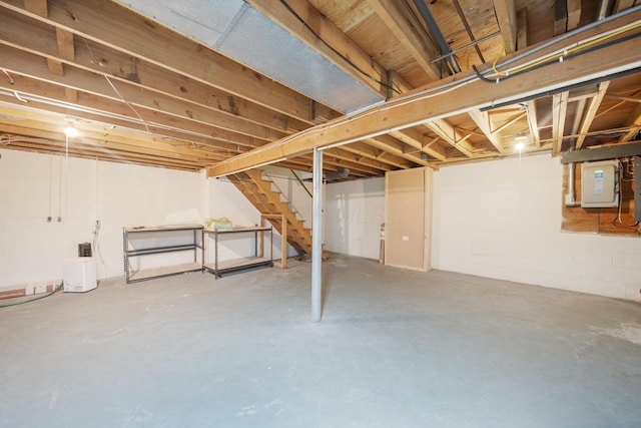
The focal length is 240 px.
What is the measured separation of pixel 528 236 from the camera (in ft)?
13.1

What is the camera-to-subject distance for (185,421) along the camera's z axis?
4.58ft

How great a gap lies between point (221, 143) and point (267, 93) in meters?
1.73

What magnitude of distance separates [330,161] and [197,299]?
3.17 meters

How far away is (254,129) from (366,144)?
1.74m

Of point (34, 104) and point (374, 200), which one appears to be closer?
point (34, 104)

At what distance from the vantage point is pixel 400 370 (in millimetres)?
1847

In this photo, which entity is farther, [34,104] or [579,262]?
[579,262]

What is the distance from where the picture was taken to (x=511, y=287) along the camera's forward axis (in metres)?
3.80

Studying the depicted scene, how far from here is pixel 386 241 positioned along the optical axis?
5324mm

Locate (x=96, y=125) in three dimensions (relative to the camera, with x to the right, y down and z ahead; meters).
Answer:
(-2.64, -1.04, 2.81)

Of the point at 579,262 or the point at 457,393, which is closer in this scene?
the point at 457,393

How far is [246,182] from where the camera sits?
517 cm

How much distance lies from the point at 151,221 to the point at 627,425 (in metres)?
6.17

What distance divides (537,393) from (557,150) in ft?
11.6

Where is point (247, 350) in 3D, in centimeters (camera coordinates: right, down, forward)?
(-63, 119, 208)

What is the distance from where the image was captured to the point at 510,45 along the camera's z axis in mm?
1373

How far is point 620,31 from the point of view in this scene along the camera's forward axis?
1.11 m

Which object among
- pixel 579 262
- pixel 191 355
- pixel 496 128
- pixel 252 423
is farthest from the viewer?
pixel 579 262

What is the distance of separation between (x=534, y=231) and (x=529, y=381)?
3.13 meters

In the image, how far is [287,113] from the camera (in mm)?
2307

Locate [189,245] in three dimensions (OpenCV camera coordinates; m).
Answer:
(-2.79, 0.66, 5.07)

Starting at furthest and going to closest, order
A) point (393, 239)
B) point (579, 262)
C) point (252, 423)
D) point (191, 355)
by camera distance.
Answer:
point (393, 239) > point (579, 262) > point (191, 355) > point (252, 423)
